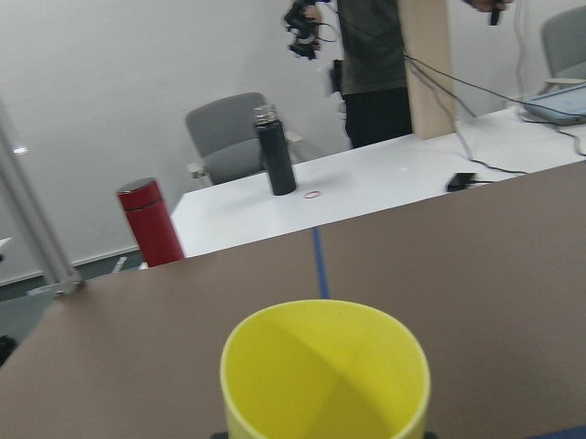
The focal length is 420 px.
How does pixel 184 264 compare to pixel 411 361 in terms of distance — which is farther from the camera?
pixel 184 264

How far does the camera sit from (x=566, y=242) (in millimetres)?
456

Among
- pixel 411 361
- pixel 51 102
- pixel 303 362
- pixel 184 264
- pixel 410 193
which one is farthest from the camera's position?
pixel 51 102

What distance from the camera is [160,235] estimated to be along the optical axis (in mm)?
655

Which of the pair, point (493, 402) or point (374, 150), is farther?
point (374, 150)

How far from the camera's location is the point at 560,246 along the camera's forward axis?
45.2 cm

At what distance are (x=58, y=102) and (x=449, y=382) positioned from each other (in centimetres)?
258.1

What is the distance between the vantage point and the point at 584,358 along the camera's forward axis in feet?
1.064

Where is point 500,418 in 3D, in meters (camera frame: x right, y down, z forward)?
(0.147, 0.140, 0.300)

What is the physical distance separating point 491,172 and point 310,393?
2.817 ft

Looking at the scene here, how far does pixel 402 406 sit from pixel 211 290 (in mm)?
427

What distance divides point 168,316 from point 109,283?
18.1cm

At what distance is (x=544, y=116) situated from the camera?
108.9 centimetres

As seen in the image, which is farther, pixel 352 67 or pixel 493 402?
pixel 352 67

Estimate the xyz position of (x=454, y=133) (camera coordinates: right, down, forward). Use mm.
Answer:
(453, -248, 1193)

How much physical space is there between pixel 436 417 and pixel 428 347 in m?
0.072

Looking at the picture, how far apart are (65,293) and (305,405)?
57.4 cm

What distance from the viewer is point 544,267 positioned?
0.429m

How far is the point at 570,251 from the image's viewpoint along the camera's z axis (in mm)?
441

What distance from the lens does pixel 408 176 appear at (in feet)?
3.263

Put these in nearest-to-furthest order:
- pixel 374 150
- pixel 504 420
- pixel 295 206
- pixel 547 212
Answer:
pixel 504 420
pixel 547 212
pixel 295 206
pixel 374 150

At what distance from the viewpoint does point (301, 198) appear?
3.422ft

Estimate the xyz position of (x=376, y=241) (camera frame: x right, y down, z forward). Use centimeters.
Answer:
(11.0, 2.7, 56.0)
